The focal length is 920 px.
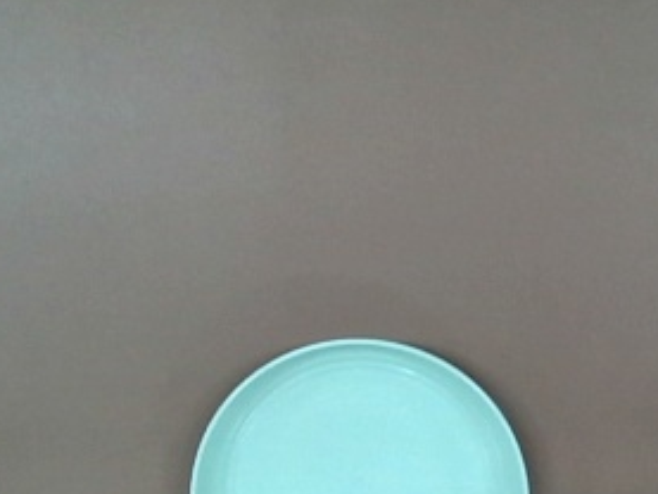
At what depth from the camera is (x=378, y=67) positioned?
21.31 inches

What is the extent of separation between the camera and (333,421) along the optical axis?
0.548 meters

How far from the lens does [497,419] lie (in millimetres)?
518

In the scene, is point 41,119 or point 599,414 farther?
point 41,119

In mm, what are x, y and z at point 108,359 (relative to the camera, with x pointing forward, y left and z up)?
(570, 132, -69)

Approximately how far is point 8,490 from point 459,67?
0.377 m

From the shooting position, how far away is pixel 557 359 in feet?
1.756

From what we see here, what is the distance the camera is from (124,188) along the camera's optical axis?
0.563 meters

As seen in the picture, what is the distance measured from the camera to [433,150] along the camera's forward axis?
1.770 feet

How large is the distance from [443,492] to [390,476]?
0.033m

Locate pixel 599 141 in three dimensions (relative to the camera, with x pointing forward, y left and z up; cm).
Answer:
(52.7, -15.7, 6.1)

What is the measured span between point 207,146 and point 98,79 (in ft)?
0.242

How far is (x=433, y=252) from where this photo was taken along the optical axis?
0.542 meters

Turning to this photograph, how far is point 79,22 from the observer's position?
1.844ft

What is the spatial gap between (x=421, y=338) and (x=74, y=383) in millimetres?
213

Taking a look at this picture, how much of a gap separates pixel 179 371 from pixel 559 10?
30.8 centimetres

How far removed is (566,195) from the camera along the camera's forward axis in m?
0.531

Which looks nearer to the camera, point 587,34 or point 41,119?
point 587,34

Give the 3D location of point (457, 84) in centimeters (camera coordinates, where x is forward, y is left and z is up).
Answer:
(53.6, -7.5, 9.3)

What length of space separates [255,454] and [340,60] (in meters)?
0.237
